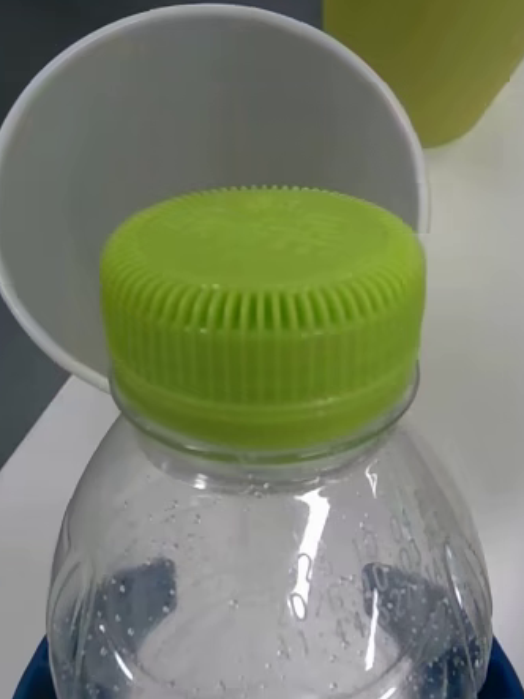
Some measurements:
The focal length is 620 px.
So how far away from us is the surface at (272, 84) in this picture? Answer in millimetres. 351 millimetres
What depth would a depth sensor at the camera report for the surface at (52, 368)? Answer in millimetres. 503 millimetres
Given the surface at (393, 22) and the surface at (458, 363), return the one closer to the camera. the surface at (393, 22)
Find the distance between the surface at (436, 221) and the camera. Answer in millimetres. 546 millimetres
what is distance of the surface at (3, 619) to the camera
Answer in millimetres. 442 millimetres
